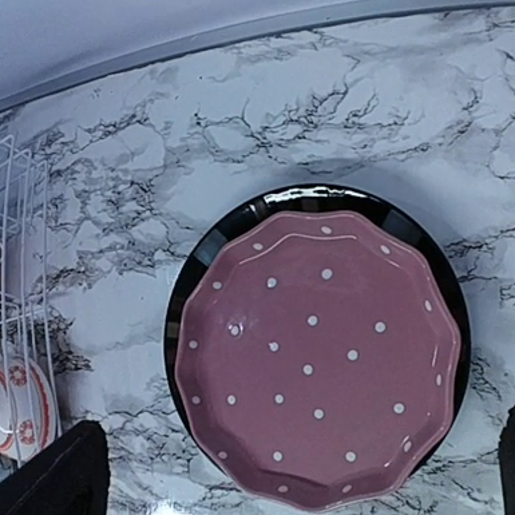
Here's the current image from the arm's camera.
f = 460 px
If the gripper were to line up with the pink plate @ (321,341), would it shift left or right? right
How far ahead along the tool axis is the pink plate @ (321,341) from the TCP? 6.4 inches
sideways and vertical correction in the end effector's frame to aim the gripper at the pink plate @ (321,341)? right by 0.5 inches; down by 4.4 inches
